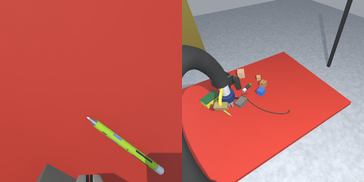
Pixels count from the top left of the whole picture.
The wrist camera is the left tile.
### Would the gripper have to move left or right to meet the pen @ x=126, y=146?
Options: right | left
right

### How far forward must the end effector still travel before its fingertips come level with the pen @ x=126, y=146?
0.021 metres

